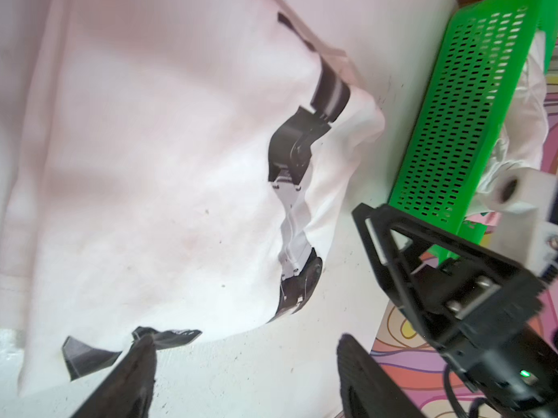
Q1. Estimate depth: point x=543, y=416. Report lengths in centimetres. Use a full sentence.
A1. Point x=543, y=416 sits 21 centimetres from the camera.

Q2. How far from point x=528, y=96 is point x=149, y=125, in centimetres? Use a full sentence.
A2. As the crow flies, point x=149, y=125 to point x=528, y=96 is 47 centimetres.

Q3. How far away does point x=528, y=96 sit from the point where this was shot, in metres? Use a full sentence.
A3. The estimated depth of point x=528, y=96 from the camera is 0.38 metres.

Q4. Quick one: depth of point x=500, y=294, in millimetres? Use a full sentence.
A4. From where the picture was taken, point x=500, y=294 is about 168 millimetres away.

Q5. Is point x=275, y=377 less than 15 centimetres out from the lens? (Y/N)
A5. N

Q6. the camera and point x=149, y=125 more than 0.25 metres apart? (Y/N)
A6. N

